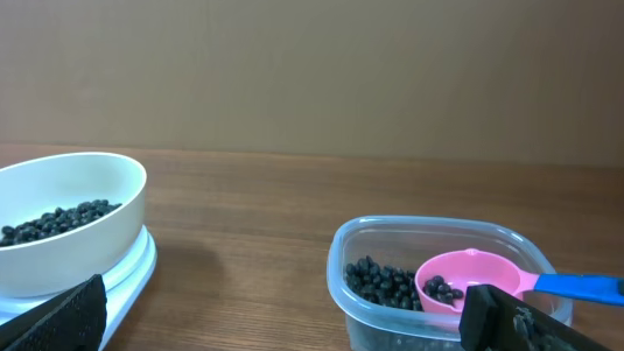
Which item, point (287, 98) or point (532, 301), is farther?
point (287, 98)

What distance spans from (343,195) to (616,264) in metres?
0.30

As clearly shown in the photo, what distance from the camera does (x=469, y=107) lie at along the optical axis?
58.3 cm

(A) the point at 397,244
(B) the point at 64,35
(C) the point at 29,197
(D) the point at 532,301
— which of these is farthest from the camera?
(B) the point at 64,35

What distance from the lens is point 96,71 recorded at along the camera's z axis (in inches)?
23.75

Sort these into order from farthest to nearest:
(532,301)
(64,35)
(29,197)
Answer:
(64,35), (29,197), (532,301)

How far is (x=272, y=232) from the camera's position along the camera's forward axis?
439 millimetres

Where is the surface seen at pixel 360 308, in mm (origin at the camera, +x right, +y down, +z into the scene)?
(31, 85, 248)

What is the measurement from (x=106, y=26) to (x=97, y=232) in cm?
43.5

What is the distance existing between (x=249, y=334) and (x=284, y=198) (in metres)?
0.22

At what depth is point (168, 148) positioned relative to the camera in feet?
2.14

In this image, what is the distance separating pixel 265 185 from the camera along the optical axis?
536 mm

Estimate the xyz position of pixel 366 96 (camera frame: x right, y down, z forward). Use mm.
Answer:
(84, -123, 588)

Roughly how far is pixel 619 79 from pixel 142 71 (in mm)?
711

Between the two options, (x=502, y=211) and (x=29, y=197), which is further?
(x=502, y=211)

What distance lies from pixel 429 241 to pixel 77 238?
28.0cm

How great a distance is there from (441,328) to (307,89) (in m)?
0.43

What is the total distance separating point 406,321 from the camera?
9.49 inches

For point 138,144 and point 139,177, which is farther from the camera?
point 138,144

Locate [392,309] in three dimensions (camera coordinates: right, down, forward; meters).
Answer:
(0.050, 0.085, 0.245)

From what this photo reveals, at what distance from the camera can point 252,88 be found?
1.956 ft

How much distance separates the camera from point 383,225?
0.33 meters

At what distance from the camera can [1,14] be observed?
0.57 meters
